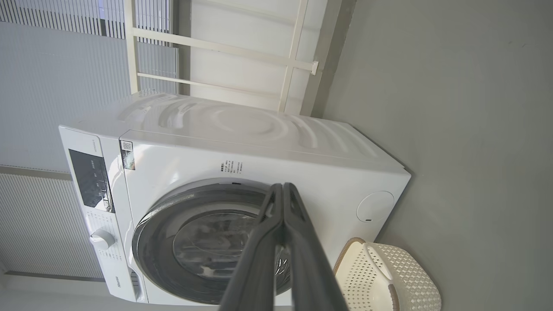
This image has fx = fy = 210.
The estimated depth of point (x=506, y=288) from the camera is 31.3 centimetres.
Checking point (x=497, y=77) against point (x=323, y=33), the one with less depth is point (x=497, y=77).
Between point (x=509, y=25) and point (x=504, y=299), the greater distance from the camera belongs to point (x=509, y=25).
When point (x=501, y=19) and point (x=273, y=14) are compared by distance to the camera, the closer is point (x=501, y=19).
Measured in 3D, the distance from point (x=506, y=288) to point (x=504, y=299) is 1.8 centimetres.
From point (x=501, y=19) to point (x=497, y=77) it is 10.7 centimetres.
